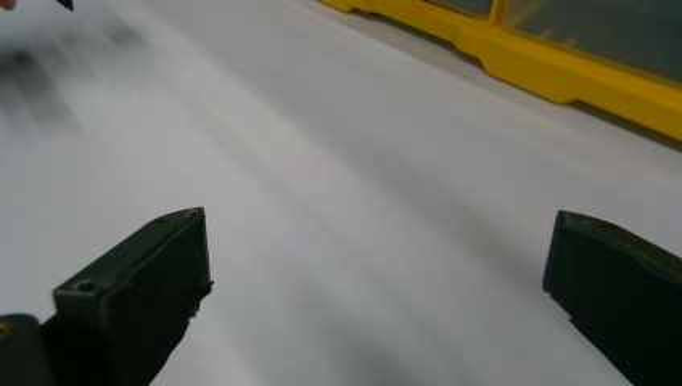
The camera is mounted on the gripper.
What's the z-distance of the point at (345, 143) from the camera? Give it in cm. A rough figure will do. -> Around 21 cm
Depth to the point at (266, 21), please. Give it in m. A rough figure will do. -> Around 0.31 m
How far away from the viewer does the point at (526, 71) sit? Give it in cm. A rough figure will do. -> Around 21 cm
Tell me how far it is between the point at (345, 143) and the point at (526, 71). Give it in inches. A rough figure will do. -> Around 5 in
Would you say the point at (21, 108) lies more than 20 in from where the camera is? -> No
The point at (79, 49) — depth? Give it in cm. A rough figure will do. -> Around 32 cm
